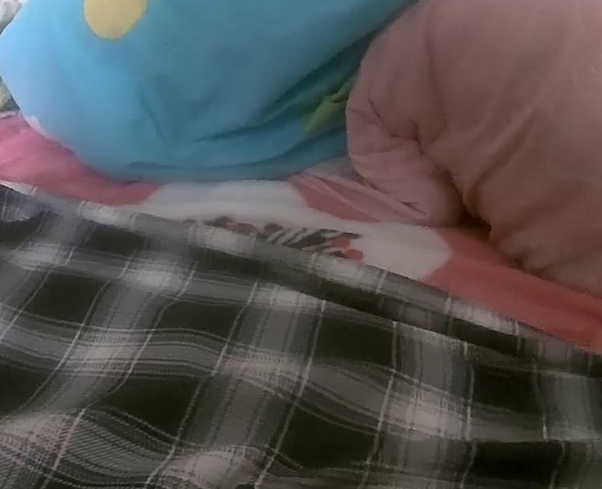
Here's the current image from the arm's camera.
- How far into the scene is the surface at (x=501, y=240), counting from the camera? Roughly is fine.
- 334 mm
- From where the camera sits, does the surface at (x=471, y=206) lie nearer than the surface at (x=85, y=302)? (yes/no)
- No
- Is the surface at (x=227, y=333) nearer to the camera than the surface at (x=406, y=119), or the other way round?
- The surface at (x=227, y=333)
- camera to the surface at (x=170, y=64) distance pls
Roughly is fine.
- 337 mm
